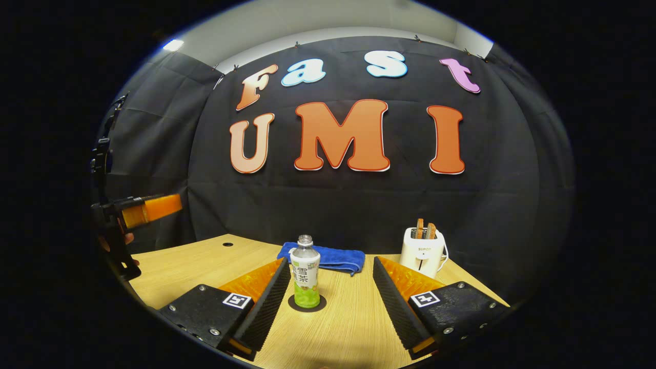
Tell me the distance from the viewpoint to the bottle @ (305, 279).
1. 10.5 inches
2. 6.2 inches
1
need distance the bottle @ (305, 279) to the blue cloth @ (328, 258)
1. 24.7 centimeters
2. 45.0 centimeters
1
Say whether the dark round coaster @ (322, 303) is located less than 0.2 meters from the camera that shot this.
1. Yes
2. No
2
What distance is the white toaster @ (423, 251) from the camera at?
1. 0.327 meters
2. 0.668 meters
1
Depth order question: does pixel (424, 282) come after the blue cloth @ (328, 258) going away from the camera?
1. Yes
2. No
2
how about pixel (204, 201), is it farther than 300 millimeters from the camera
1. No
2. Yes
2
